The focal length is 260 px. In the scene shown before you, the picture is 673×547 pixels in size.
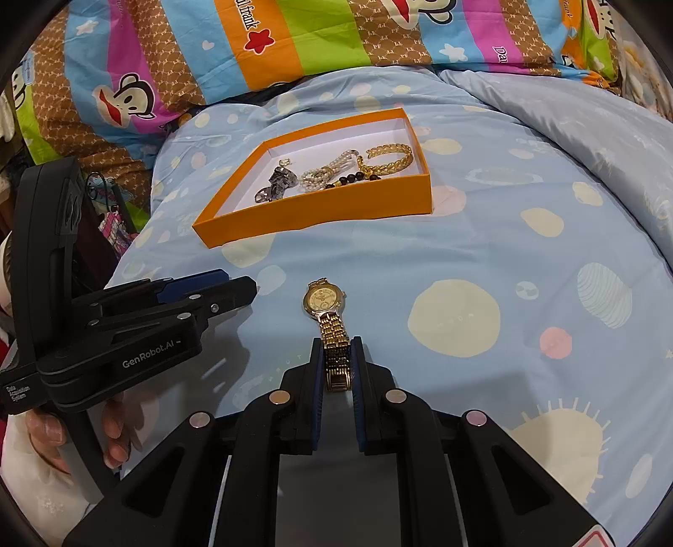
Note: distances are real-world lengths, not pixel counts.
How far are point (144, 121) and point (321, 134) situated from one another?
52.7 cm

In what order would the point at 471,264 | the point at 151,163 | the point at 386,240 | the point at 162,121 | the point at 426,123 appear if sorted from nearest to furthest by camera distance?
the point at 471,264, the point at 386,240, the point at 426,123, the point at 162,121, the point at 151,163

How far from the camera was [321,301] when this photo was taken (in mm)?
147

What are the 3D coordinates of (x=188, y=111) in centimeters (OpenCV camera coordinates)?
(-39.8, -45.6, 49.6)

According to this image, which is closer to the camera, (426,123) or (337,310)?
(337,310)

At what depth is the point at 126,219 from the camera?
458 mm

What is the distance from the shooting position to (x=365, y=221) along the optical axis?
182mm

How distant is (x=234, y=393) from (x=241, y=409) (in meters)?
0.01

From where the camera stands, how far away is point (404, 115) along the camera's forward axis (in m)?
0.26

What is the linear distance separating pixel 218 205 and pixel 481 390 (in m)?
0.28

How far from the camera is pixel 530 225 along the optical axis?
0.459 feet

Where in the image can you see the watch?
[326, 306]

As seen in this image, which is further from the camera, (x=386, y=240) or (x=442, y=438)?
(x=386, y=240)

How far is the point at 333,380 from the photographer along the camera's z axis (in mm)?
118

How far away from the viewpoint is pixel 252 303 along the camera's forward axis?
16.7cm

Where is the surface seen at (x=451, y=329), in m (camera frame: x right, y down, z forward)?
(0.055, 0.022, 0.117)

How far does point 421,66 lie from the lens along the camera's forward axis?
42.3 cm

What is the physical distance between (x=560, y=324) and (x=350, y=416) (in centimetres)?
11.5
